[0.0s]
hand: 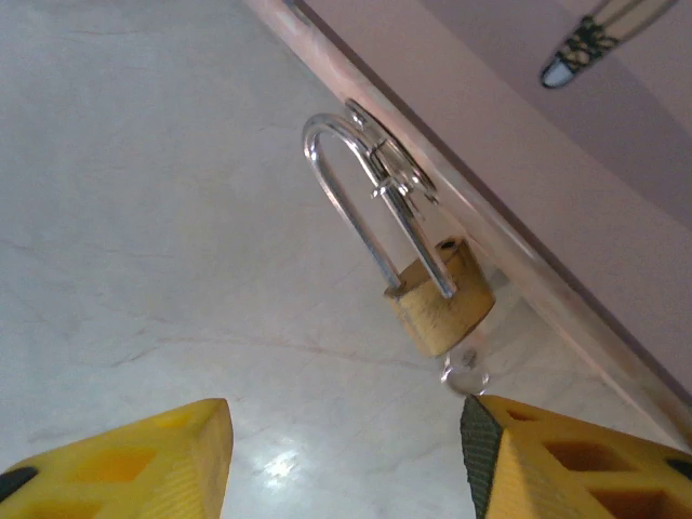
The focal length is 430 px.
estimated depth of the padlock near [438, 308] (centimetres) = 12.5
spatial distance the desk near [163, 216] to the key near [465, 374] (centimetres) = 13.1
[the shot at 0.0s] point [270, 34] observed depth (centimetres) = 16.0
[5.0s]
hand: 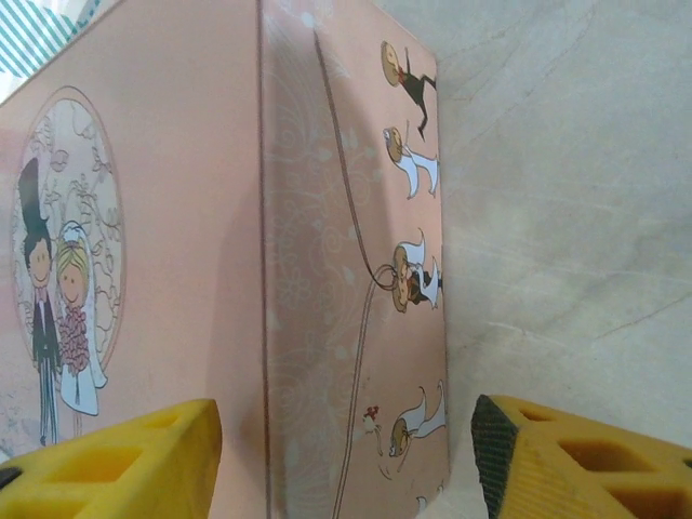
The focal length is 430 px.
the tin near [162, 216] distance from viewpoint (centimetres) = 11.8
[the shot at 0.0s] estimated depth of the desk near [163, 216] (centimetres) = 17.2
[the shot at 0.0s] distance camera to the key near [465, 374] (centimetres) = 14.6
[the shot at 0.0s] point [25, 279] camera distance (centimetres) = 18.8
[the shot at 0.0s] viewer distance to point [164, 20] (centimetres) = 17.1
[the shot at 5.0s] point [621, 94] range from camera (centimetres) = 12.2
